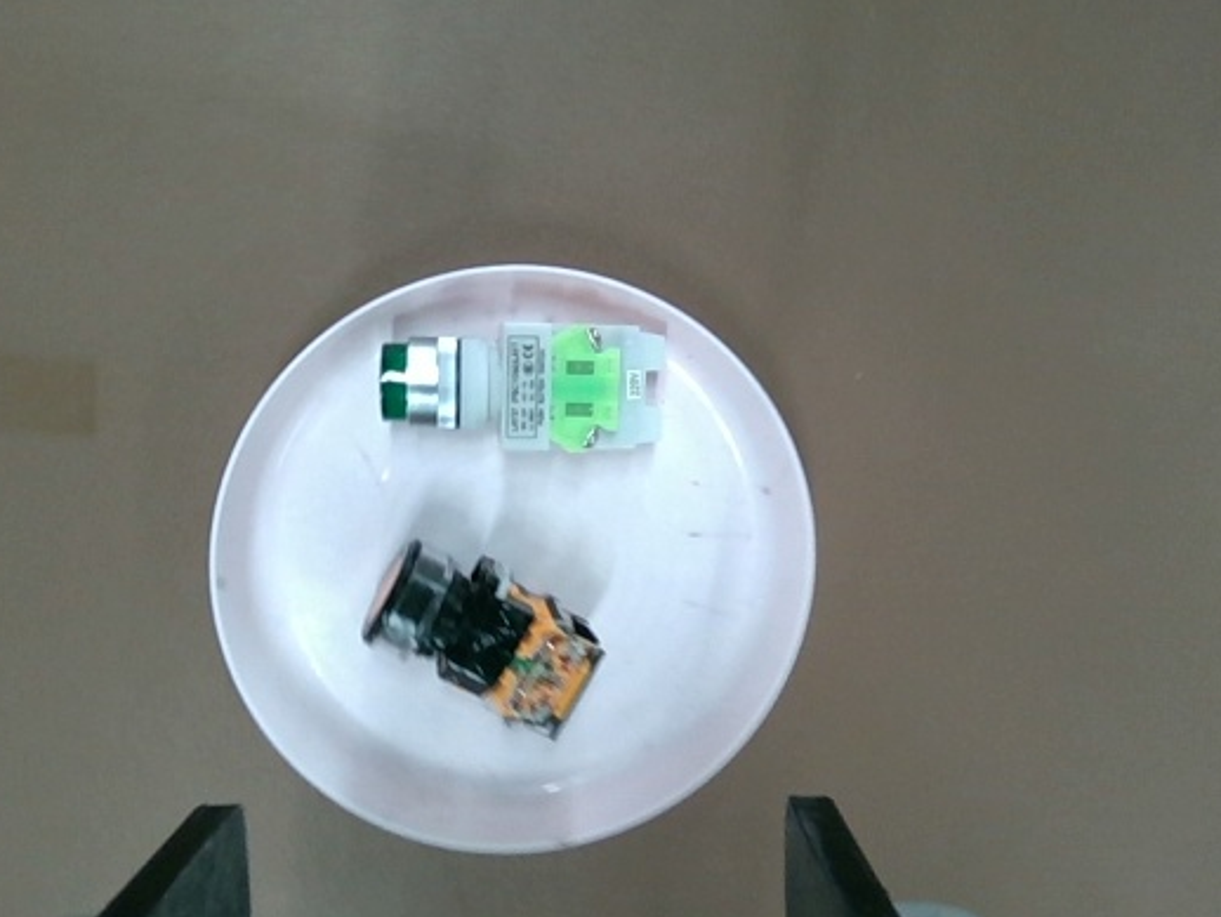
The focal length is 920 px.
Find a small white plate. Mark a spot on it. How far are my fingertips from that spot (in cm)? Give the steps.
Where the fingertips would meet: at (520, 822), depth ≈ 16.4 cm
Small white plate: at (677, 543), depth ≈ 30.2 cm
Forward = object depth - fingertip depth = 30.2 - 16.4 = 13.8 cm
Right of the fingertips ≈ 4.3 cm
Down from the fingertips ≈ -4.0 cm
Straight-line distance = √(forward² + right² + down²) = √(13.8² + 4.3² + (-4.0)²) = 15.0 cm
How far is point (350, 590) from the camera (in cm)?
28.8
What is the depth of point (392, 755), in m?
0.295
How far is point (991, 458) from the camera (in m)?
0.310
